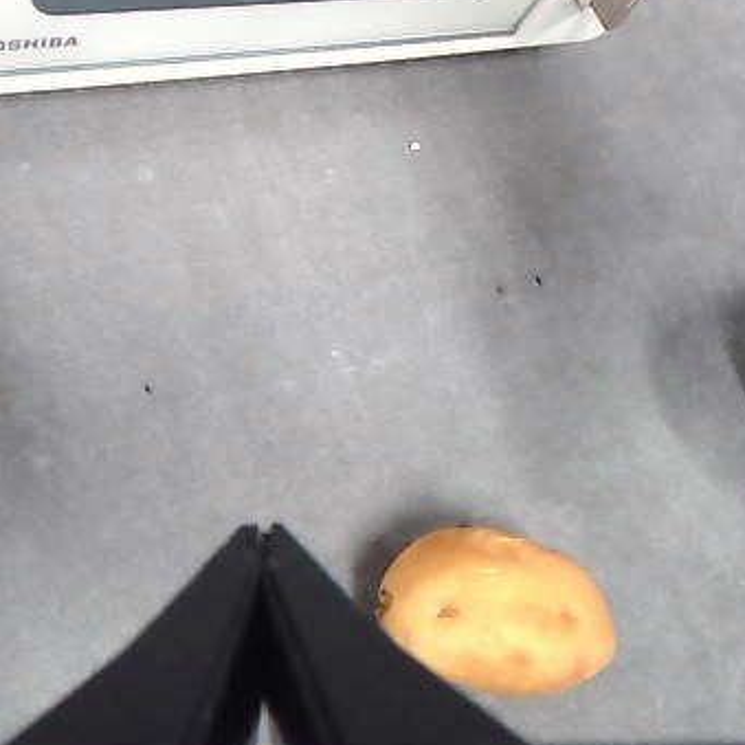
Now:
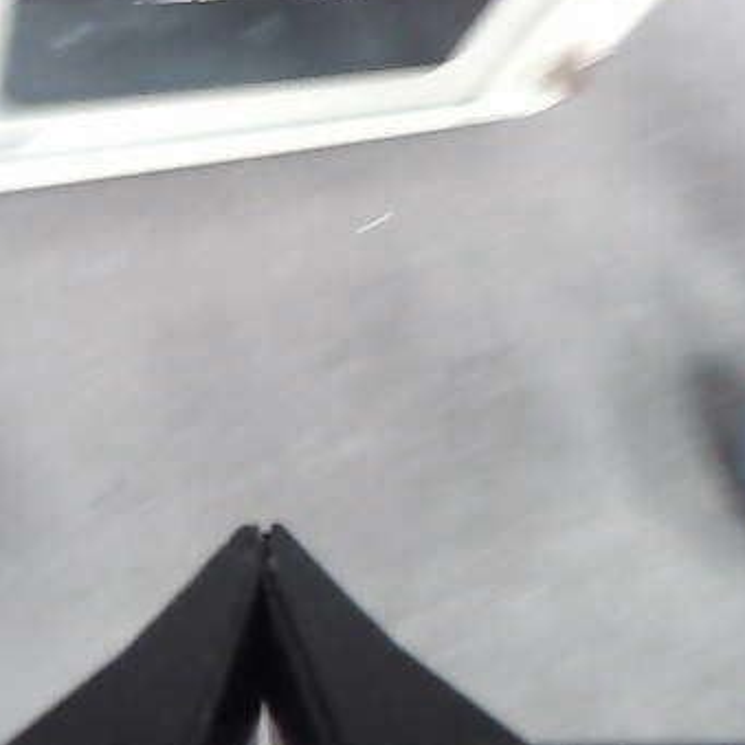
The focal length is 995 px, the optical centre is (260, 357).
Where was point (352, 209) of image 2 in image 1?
[392, 134]
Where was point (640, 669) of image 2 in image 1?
[657, 590]
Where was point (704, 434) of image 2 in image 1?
[735, 369]
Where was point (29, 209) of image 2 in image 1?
[75, 119]
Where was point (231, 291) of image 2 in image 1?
[270, 207]
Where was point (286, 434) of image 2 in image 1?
[318, 347]
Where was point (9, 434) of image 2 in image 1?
[51, 332]
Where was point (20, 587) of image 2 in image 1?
[58, 476]
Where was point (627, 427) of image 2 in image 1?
[658, 359]
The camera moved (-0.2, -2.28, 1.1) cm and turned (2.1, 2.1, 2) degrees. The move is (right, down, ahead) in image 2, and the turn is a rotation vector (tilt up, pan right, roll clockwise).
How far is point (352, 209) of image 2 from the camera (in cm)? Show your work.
Match in image 1: (392, 134)
Lens distortion: small
Corrected for the turn = (392, 134) rotated by (-2.1, -2.1, -2) degrees = (347, 169)
Parallax in y = 169 - 209 = -40 px
Pixels from centre = 169 - 357 = -188 px
Depth = (focal length * move down - pixels from centre * move ahead) / parallax = (995 * (-2.28) - (-188) * 1.1) / (-40) = (-2268.6 - (-206.8)) / (-40) = -2061.8 / (-40) = 51.5 cm
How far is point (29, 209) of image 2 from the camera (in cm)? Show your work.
Match in image 1: (75, 119)
Lens distortion: small
Corrected for the turn = (75, 119) rotated by (-2.1, -2.1, -2) degrees = (31, 163)
Parallax in y = 163 - 209 = -46 px
Pixels from centre = 163 - 357 = -194 px
Depth = (focal length * move down - pixels from centre * move ahead) / parallax = (995 * (-2.28) - (-194) * 1.1) / (-46) = (-2268.6 - (-213.4)) / (-46) = -2055.2 / (-46) = 44.7 cm
